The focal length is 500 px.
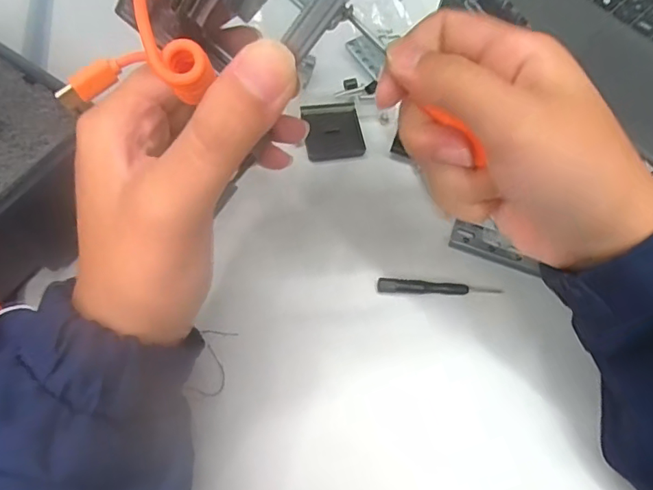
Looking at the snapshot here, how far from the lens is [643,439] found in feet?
0.72

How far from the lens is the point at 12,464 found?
0.508ft

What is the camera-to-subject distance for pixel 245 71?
0.14 m

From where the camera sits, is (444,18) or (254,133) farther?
(444,18)

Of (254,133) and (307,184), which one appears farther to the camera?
(307,184)

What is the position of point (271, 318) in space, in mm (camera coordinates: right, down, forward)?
(-30, 40, 276)

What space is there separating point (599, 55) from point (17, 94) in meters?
0.39

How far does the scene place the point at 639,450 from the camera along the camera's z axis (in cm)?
22.5

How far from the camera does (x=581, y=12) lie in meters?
0.40

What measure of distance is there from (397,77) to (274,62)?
0.07 meters

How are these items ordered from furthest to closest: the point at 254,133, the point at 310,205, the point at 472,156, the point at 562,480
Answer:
the point at 310,205 → the point at 562,480 → the point at 472,156 → the point at 254,133

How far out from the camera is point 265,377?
0.849 ft

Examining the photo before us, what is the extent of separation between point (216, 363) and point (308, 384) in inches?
1.93

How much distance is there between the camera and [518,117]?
17.3cm

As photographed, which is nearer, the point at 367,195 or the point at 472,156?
the point at 472,156

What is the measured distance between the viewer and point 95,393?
16.3cm

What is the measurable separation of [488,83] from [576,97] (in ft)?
0.10

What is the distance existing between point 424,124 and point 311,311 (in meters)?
0.12

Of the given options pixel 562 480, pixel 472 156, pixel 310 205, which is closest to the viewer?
pixel 472 156

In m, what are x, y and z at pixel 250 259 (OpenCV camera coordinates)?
(-0.044, 0.009, 0.291)

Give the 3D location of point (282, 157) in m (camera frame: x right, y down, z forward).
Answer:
(-0.021, -0.041, 0.239)

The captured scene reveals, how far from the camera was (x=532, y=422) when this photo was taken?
0.26m

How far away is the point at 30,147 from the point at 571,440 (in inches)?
11.67
